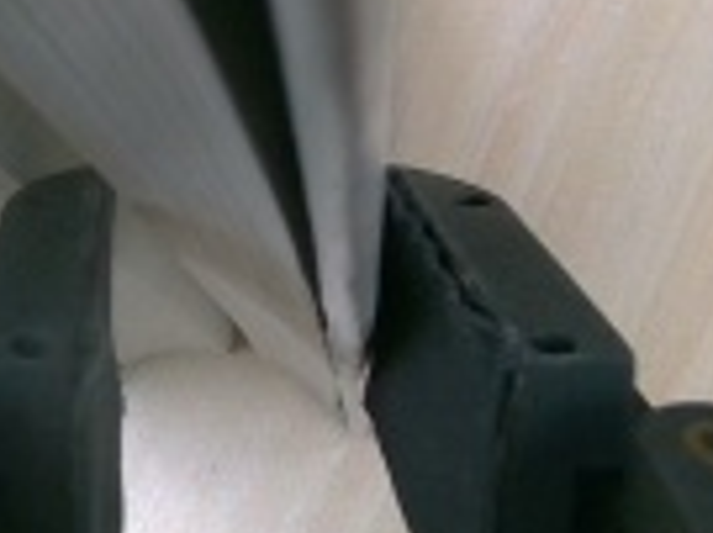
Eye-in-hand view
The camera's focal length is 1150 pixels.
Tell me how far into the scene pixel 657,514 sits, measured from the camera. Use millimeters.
73 mm from the camera.

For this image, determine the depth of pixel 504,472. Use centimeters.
Pixel 504,472 sits about 8.1 cm away.

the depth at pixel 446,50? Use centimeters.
Depth: 23.9 cm.

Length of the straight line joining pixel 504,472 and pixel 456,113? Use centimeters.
About 16.2 cm.

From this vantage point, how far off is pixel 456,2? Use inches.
9.5 in.

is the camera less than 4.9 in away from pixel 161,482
No

